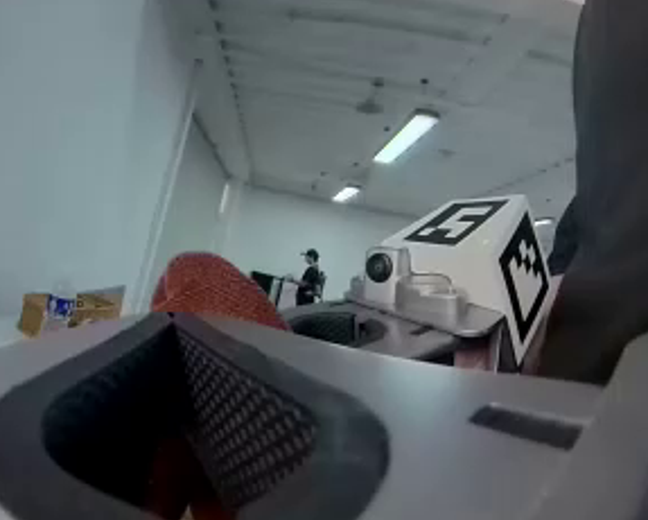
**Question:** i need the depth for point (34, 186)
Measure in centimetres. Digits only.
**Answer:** 79.2

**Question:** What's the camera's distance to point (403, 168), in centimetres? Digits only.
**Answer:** 377.6

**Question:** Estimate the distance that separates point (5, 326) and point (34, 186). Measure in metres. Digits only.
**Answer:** 0.464

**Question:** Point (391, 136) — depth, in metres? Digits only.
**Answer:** 3.100

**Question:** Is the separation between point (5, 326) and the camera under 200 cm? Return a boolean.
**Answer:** true

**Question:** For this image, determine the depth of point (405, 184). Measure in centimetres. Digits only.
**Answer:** 420.3

